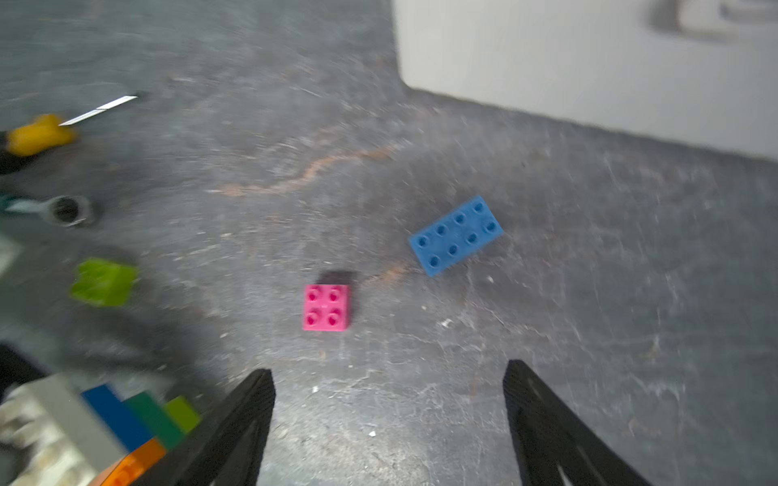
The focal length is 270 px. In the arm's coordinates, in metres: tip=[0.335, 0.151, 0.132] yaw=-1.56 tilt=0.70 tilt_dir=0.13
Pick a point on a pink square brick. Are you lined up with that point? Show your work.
Pink square brick: at (326, 307)
Where the gripper would land, going straight down: (399, 342)
Error right in the image ≈ -0.053 m
Error up in the image ≈ 0.025 m
Image right, in the arm's axes = (cos(yaw), sin(yaw)) = (cos(-1.56), sin(-1.56)) = (0.011, -1.000)
Image up, in the arm's axes = (-sin(yaw), cos(yaw)) = (1.000, 0.011)
Move = error right · image right + error up · image up = -0.053 · (0.011, -1.000) + 0.025 · (1.000, 0.011) = (0.024, 0.053) m
Goal = tip + move = (0.335, 0.151) + (0.024, 0.053) = (0.359, 0.204) m
Distance to move = √(0.024² + 0.053²) = 0.058 m
Lined up (within 0.02 m)? 0.058 ≥ 0.02, so no
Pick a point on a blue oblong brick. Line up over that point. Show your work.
Blue oblong brick: at (456, 235)
Where the gripper would land, going straight down: (399, 342)
Error right in the image ≈ 0.045 m
Error up in the image ≈ 0.075 m
Image right, in the arm's axes = (cos(yaw), sin(yaw)) = (cos(-1.56), sin(-1.56)) = (0.011, -1.000)
Image up, in the arm's axes = (-sin(yaw), cos(yaw)) = (1.000, 0.011)
Move = error right · image right + error up · image up = 0.045 · (0.011, -1.000) + 0.075 · (1.000, 0.011) = (0.075, -0.044) m
Goal = tip + move = (0.335, 0.151) + (0.075, -0.044) = (0.410, 0.107) m
Distance to move = √(0.075² + (-0.044)²) = 0.087 m
Lined up already (within 0.02 m)? 0.087 ≥ 0.02, so no
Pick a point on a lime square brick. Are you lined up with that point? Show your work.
Lime square brick: at (103, 280)
Where the gripper would land, going straight down: (399, 342)
Error right in the image ≈ -0.245 m
Error up in the image ≈ 0.042 m
Image right, in the arm's axes = (cos(yaw), sin(yaw)) = (cos(-1.56), sin(-1.56)) = (0.011, -1.000)
Image up, in the arm's axes = (-sin(yaw), cos(yaw)) = (1.000, 0.011)
Move = error right · image right + error up · image up = -0.245 · (0.011, -1.000) + 0.042 · (1.000, 0.011) = (0.039, 0.245) m
Goal = tip + move = (0.335, 0.151) + (0.039, 0.245) = (0.374, 0.396) m
Distance to move = √(0.039² + 0.245²) = 0.248 m
Lined up (within 0.02 m)? 0.248 ≥ 0.02, so no
